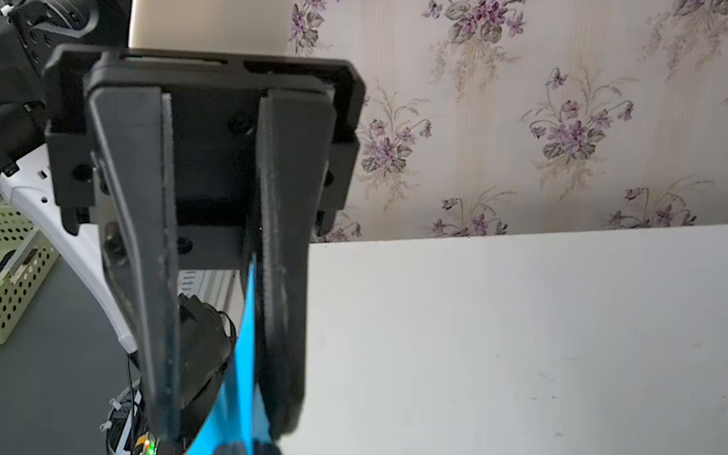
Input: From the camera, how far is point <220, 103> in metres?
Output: 0.129 m
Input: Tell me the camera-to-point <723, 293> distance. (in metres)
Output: 0.670 m
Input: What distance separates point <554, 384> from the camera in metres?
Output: 0.584 m
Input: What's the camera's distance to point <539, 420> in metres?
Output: 0.554 m
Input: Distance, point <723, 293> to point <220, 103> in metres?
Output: 0.685 m
